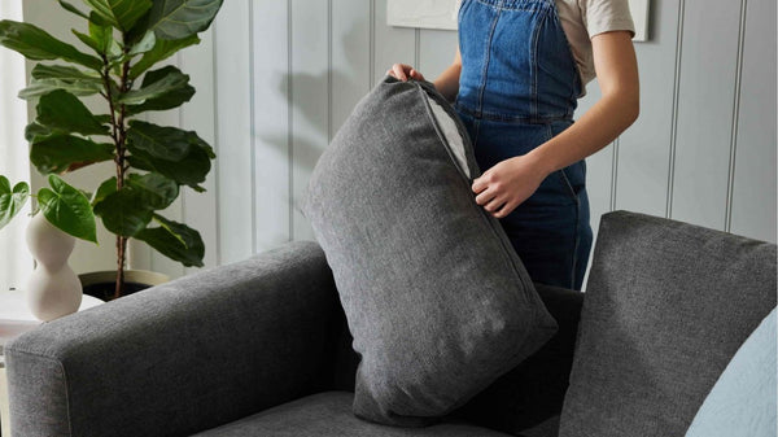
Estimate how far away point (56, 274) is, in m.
2.164
